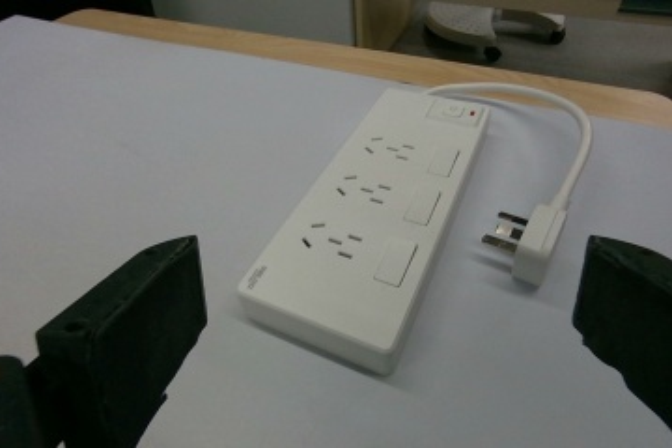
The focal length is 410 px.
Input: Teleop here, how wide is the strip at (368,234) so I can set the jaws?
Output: ~8.6 cm
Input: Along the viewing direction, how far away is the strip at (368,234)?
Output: ~22.5 cm
